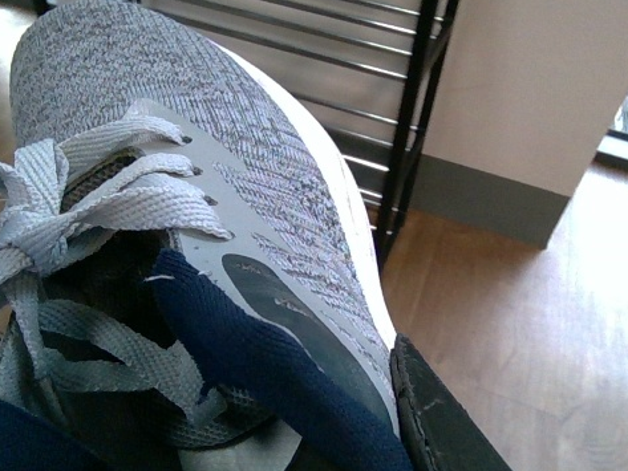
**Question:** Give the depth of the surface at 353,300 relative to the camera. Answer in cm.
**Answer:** 10.0

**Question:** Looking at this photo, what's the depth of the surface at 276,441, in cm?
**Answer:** 10.1

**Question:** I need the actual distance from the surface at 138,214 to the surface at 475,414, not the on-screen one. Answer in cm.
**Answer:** 66.6

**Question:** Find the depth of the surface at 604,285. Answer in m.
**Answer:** 0.848

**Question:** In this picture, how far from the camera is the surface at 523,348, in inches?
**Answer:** 29.4

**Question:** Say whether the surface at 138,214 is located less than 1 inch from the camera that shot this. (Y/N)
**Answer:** N.

